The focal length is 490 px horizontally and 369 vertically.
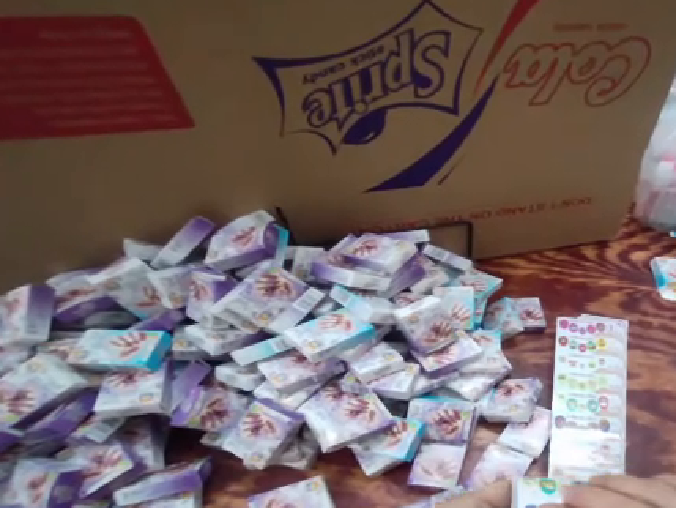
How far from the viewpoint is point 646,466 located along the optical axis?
0.357 metres

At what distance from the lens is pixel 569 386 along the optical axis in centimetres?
41.7

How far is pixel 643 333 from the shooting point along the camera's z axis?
489 mm

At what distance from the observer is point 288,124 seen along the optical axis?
18.39 inches

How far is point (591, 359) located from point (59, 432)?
450 millimetres

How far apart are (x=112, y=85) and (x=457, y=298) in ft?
1.077

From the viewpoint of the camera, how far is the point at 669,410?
1.292ft

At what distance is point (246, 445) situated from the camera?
16.03 inches

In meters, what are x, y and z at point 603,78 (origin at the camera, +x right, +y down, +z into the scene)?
(0.250, -0.225, 0.457)

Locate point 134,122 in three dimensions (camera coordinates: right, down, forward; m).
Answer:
(-0.139, -0.125, 0.464)

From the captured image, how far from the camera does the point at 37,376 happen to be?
437 mm

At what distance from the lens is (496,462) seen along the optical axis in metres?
0.376

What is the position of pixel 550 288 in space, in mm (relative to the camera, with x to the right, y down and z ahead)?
(258, 52, 573)

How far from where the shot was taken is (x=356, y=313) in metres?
0.421
